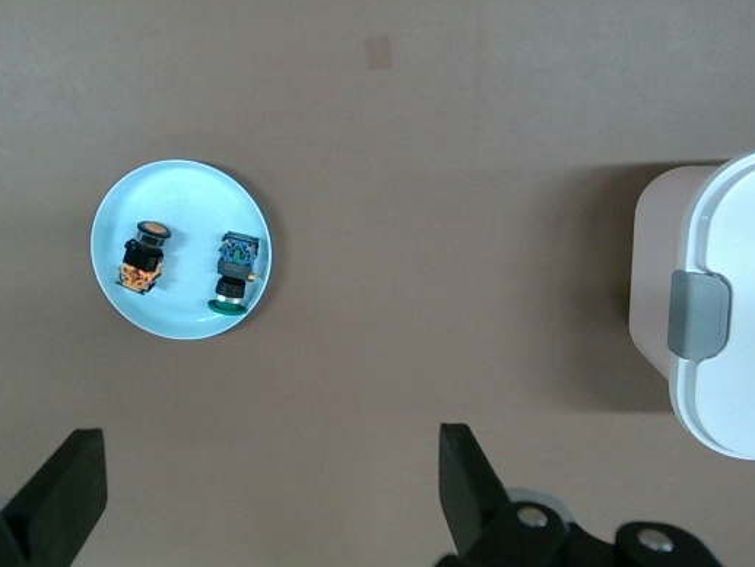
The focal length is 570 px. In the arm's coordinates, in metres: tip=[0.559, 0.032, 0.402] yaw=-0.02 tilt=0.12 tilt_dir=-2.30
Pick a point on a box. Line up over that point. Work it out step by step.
Box: pixel (716, 303)
Going straight down, the gripper lands at: (333, 210)
Offset right in the picture ~ 0.283 m
Offset up in the picture ~ -0.046 m
Picture right, in the arm's axes = (cos(yaw), sin(yaw)) = (cos(-0.02), sin(-0.02)) = (1.000, -0.020)
Picture up, in the arm's axes = (-sin(yaw), cos(yaw)) = (0.020, 1.000)
Move = offset right * picture right + offset up * picture up = 0.283 * (1.000, -0.020) + (-0.046) * (0.020, 1.000) = (0.282, -0.052) m
New position = tip + move = (0.559, 0.032) + (0.282, -0.052) = (0.841, -0.020) m
Distance to move = sqrt(0.282**2 + (-0.052)**2) = 0.287 m
Lined up before the move (within 0.02 m)? 0.287 >= 0.02, so no
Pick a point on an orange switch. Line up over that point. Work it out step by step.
Orange switch: pixel (143, 262)
Going straight down, the gripper lands at: (333, 210)
Offset right in the picture ~ -0.186 m
Offset up in the picture ~ -0.045 m
Picture right, in the arm's axes = (cos(yaw), sin(yaw)) = (cos(-0.02), sin(-0.02)) = (1.000, -0.020)
Picture up, in the arm's axes = (-sin(yaw), cos(yaw)) = (0.020, 1.000)
Move = offset right * picture right + offset up * picture up = -0.186 * (1.000, -0.020) + (-0.045) * (0.020, 1.000) = (-0.187, -0.041) m
New position = tip + move = (0.559, 0.032) + (-0.187, -0.041) = (0.372, -0.009) m
Distance to move = sqrt((-0.187)**2 + (-0.041)**2) = 0.191 m
Lined up before the move (within 0.02 m)? 0.191 >= 0.02, so no
